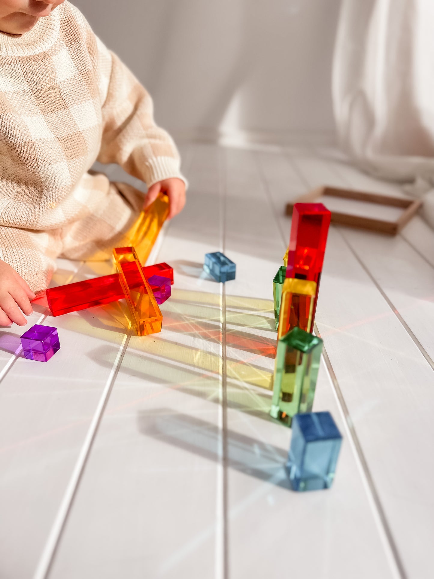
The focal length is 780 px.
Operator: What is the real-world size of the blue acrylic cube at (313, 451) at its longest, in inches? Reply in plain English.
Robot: 2.2 inches end to end.
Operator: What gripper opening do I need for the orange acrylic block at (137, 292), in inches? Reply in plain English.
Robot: Somewhere near 1.0 inches.
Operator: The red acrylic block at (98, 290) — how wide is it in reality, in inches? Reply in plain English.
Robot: I'd put it at 1.1 inches.
